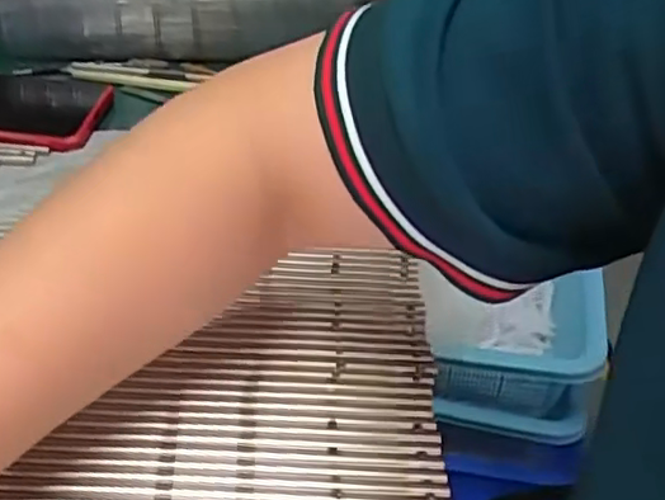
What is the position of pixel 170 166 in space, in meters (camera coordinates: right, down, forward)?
(-0.055, -0.028, 0.259)

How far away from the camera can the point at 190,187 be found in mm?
261

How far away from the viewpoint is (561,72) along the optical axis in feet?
0.70

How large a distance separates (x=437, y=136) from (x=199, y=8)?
0.35m

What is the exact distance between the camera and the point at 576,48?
0.21 m

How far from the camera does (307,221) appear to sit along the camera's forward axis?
27.4 centimetres

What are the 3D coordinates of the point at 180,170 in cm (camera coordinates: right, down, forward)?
(-5.2, -2.7, 25.9)

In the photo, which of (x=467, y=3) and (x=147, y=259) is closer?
(x=467, y=3)

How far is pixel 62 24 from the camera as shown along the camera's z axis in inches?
21.04

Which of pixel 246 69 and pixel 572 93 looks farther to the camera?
pixel 246 69

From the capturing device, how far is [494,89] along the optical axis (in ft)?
0.73

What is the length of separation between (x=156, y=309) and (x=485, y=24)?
0.483 feet

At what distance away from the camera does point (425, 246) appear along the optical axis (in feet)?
0.84

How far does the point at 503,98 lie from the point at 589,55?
26mm

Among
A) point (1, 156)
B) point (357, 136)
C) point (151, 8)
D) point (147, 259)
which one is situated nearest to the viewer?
point (357, 136)

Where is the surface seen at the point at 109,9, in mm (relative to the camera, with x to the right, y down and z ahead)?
(-157, -170, 529)

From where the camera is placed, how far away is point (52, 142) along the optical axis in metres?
0.46

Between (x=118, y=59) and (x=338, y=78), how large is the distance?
1.187 feet

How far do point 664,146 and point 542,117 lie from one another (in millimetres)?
34

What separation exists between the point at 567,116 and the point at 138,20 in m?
0.40

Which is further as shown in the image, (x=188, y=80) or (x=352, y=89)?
(x=188, y=80)

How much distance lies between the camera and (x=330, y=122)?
0.811ft

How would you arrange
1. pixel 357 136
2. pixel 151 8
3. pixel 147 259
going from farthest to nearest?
pixel 151 8 → pixel 147 259 → pixel 357 136
